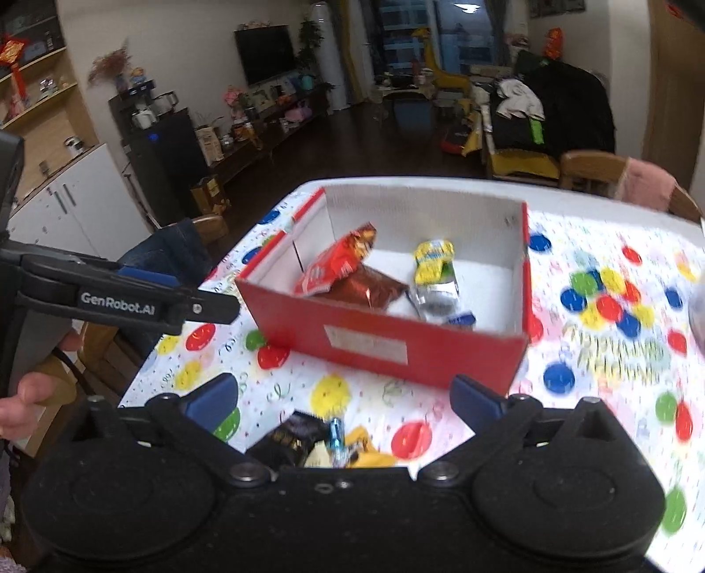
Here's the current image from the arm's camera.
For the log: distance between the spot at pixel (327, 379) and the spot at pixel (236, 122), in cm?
About 330.1 centimeters.

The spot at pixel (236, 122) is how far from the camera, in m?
About 2.841 meters.

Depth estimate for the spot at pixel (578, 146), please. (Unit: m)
About 1.400 meters.

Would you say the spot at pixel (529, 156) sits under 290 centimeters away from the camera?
Yes.

